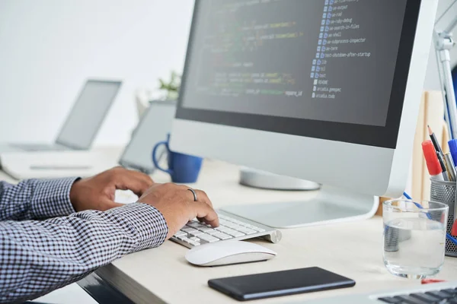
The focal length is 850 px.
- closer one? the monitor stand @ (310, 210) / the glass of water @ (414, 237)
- That would be the glass of water.
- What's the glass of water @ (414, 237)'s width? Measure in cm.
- Something like 8.1 cm.
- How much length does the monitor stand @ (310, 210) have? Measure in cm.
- 22.1 cm or so.
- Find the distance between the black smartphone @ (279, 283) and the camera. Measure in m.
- It's about 0.862 m away.
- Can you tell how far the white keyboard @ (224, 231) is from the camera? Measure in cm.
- Roughly 105.3 cm.
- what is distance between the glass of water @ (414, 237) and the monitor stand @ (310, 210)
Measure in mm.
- Just about 340 mm.
